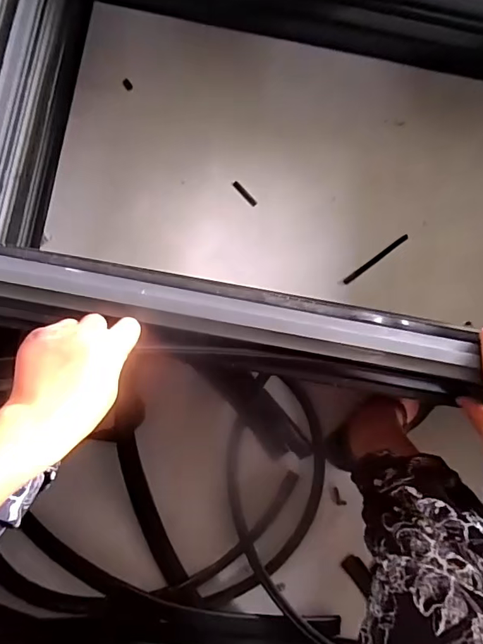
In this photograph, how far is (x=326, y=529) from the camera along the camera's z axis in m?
0.83

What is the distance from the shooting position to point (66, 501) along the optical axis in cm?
71.3

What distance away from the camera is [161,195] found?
2.805 ft

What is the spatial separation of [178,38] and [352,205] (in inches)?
17.35

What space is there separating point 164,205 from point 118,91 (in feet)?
0.71

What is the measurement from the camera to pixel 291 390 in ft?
2.64

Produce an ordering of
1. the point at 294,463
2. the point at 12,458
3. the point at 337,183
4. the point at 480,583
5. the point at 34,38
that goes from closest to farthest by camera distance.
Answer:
the point at 12,458 < the point at 480,583 < the point at 34,38 < the point at 294,463 < the point at 337,183

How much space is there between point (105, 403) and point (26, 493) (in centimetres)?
16.0

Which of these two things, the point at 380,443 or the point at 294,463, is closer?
the point at 380,443

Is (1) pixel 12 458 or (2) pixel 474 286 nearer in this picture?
(1) pixel 12 458

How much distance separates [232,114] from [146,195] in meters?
0.22

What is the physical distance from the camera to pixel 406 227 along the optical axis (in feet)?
2.82

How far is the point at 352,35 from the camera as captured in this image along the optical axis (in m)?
0.85

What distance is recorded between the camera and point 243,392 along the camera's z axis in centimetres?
76.0

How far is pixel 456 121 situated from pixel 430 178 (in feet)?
0.36

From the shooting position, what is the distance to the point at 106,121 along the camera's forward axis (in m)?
0.84

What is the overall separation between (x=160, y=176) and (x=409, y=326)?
0.55 meters

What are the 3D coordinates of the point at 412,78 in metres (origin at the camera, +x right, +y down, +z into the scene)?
(0.317, -0.452, 0.872)

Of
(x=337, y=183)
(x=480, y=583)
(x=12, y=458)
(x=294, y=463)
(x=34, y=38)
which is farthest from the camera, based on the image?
(x=337, y=183)

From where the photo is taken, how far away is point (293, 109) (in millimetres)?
894

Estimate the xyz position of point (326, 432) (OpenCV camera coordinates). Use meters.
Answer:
(0.143, 0.185, 0.790)

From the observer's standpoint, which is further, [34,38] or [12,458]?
[34,38]

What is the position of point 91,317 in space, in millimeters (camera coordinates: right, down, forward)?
(-130, -4, 409)
